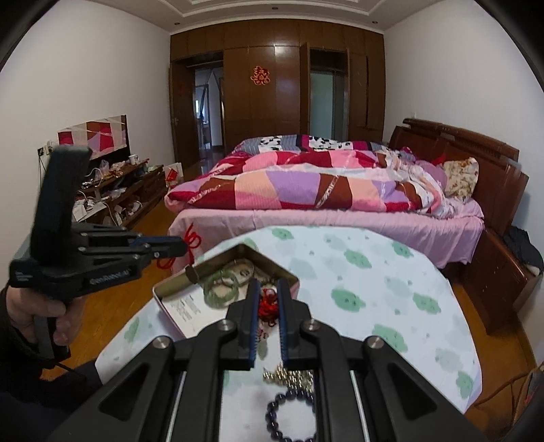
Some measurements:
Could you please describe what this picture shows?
A bedroom with a colourful bed, seen past a table with a patterned cloth that holds an open box and some beaded items, with a black gripper in the foreground and another black device held by a hand at the left.

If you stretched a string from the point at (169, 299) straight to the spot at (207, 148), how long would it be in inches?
186.9

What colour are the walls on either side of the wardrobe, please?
White

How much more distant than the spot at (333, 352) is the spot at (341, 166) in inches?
42.7

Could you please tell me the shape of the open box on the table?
Rectangular

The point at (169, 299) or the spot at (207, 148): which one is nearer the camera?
point at (169, 299)

